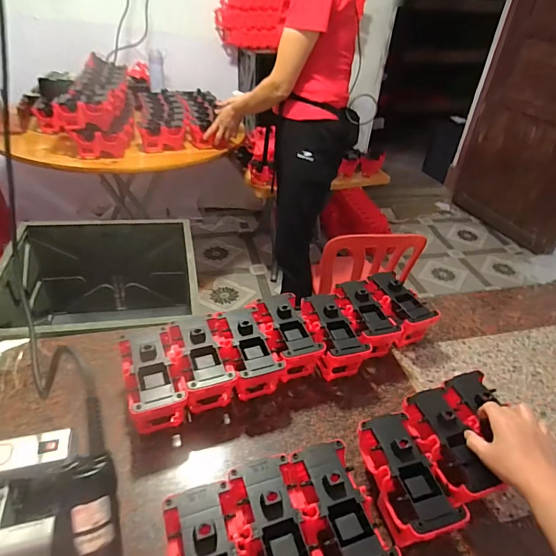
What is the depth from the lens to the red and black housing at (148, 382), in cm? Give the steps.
Opposite edges: (148, 331), (161, 430)
Actual span across the view ≈ 15.7 cm
Span in the image = √((161 - 148)² + (430 - 331)²) = 100 px
Focal length ≈ 400 px
Depth = focal length · actual span / span in the image = 400 · 15.7 / 100 = 62.8 cm
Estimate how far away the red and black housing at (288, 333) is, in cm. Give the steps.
Opposite edges: (281, 294), (305, 376)
Actual span across the view ≈ 15.5 cm
Span in the image = √((305 - 281)² + (376 - 294)²) = 85 px
Depth = focal length · actual span / span in the image = 400 · 15.5 / 85 = 72.9 cm
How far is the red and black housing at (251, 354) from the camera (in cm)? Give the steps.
Opposite edges: (233, 310), (266, 394)
Actual span across the view ≈ 15.5 cm
Span in the image = √((266 - 233)² + (394 - 310)²) = 90 px
Depth = focal length · actual span / span in the image = 400 · 15.5 / 90 = 68.9 cm
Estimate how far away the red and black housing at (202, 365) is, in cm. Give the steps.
Opposite edges: (192, 317), (216, 408)
Actual span across the view ≈ 15.6 cm
Span in the image = √((216 - 192)² + (408 - 317)²) = 94 px
Depth = focal length · actual span / span in the image = 400 · 15.6 / 94 = 66.4 cm
